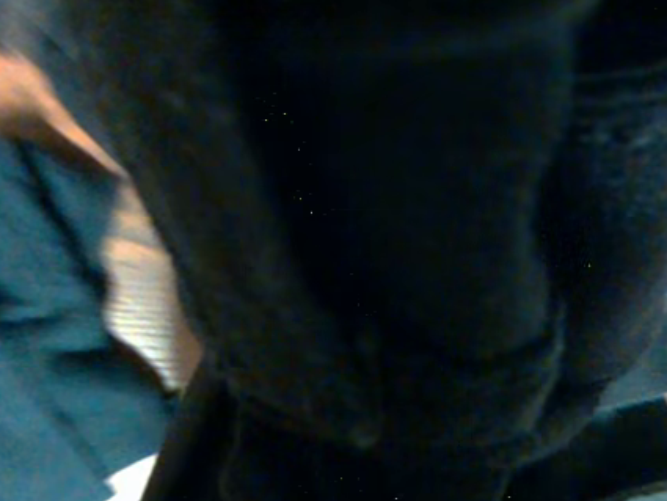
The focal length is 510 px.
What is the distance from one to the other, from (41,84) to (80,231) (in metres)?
0.060

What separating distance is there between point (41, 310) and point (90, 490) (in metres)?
0.073

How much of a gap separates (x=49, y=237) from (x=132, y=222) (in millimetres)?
33

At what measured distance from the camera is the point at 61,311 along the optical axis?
0.607 feet

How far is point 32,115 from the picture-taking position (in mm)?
196

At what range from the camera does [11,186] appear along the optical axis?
17.4cm

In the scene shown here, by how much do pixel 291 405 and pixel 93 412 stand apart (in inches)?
6.36

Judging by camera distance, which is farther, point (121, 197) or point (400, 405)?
point (121, 197)

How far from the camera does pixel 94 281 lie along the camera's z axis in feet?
0.635

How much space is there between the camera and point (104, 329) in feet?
0.660

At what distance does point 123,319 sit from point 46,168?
6.5 cm

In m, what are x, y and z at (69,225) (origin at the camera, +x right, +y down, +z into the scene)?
(-0.095, -0.009, 0.185)

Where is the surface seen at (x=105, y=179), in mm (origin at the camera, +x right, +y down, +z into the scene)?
(-89, -28, 201)

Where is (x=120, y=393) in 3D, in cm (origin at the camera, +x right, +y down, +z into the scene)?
(-8.2, 5.5, 19.7)

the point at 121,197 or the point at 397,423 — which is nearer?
the point at 397,423

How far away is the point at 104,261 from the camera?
202mm

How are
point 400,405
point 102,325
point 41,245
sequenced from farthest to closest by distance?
point 102,325 > point 41,245 > point 400,405

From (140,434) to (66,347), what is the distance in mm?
46

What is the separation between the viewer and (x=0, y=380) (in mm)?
174

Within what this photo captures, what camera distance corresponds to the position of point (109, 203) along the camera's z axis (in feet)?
0.653

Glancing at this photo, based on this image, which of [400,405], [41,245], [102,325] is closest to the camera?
[400,405]

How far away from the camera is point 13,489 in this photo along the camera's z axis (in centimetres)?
17.9
